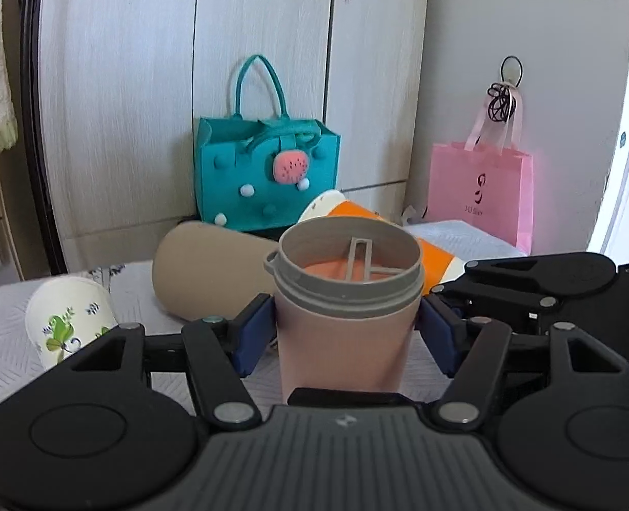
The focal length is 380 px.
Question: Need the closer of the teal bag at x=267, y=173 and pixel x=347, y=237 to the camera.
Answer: pixel x=347, y=237

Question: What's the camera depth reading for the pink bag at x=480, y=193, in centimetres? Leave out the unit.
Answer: 89.1

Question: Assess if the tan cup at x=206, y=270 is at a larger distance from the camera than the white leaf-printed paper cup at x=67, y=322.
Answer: yep

